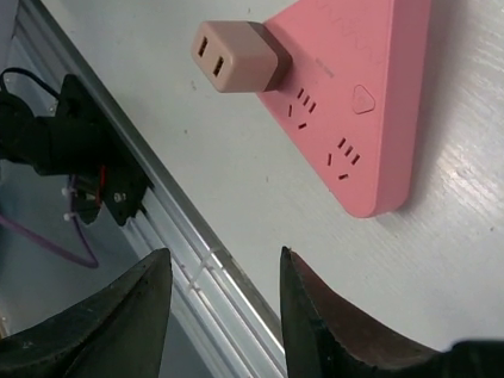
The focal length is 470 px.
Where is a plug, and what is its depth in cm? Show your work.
Pixel: (240, 56)
Endpoints: (192, 54), (291, 58)
Apparent span = sqrt((291 - 192)^2 + (58 - 54)^2) = 99 px
Real span ≈ 5.8 cm
Distance = focal length * real span / apparent span = 470 * 5.8 / 99 = 27.5 cm
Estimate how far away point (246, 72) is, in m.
0.263
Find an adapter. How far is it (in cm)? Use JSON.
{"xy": [352, 42], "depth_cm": 24.1}
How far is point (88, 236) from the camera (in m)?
0.570
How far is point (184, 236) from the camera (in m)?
0.432
